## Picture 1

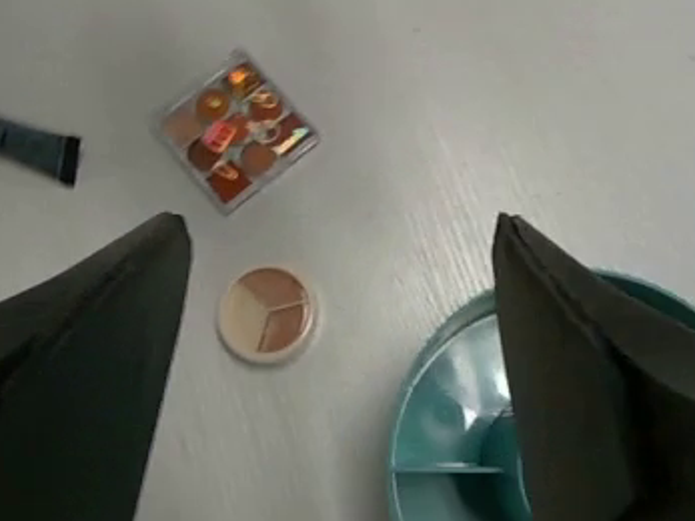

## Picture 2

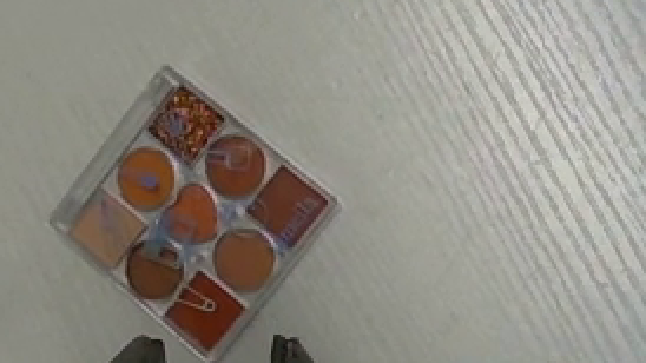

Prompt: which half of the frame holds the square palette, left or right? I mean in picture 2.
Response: Left

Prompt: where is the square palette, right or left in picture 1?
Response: Left

